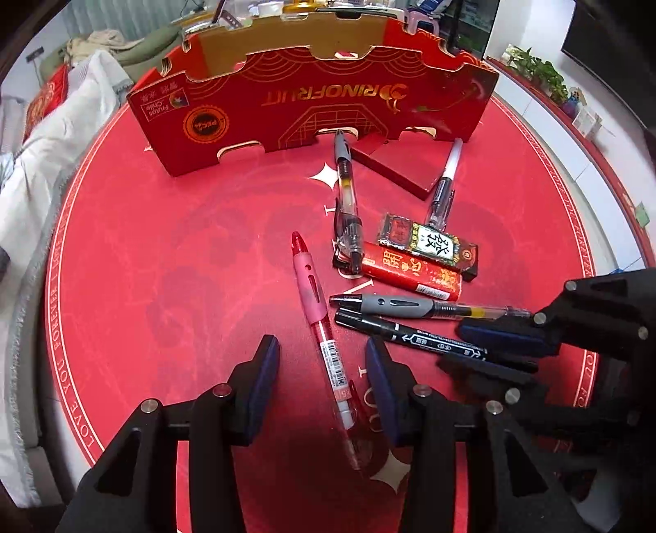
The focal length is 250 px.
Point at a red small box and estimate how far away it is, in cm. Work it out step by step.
Position in the image: (410, 272)
Edge pixels: (405, 289), (415, 257)
Span in the image = √((415 - 405)² + (289 - 257)²) = 34 px
Actual span ≈ 1.9 cm
Distance = focal length × actual span / span in the image = 250 × 1.9 / 34 = 14.0 cm
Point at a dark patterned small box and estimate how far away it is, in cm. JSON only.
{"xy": [429, 242], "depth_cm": 13.8}
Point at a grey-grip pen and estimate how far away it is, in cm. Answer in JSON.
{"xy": [410, 306], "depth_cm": 12.3}
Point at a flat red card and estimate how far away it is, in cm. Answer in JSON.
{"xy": [393, 163], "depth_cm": 16.4}
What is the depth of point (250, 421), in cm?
6.9
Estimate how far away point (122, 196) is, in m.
0.170
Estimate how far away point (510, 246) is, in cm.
15.1
